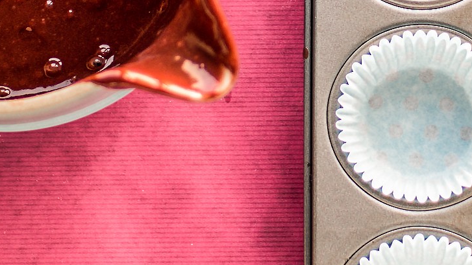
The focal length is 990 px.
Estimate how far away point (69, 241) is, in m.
0.43
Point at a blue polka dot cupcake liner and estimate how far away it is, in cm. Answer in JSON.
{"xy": [422, 116], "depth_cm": 42.9}
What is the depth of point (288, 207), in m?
0.43
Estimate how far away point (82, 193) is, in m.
0.43
